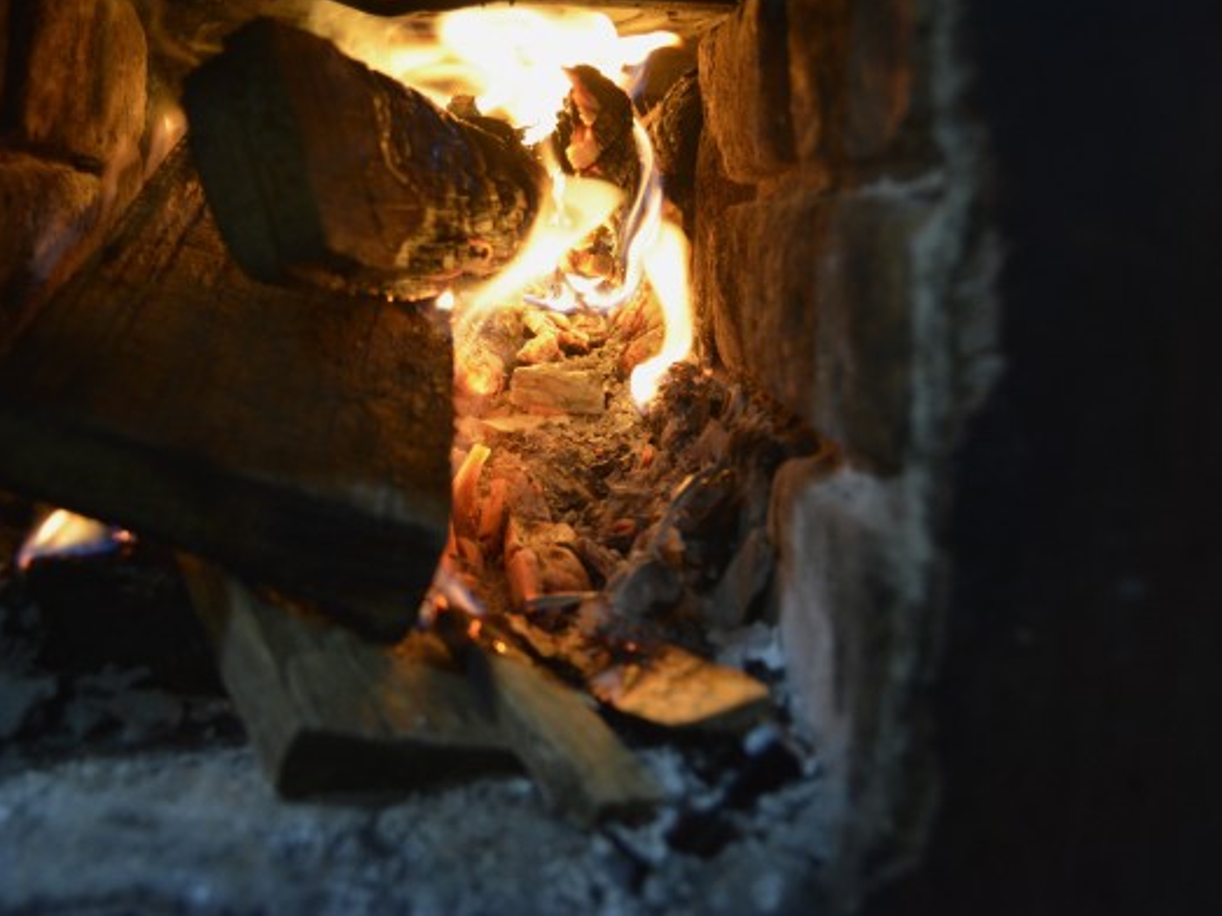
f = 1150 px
The split log at 234,414 is at a depth of 34.1 cm.
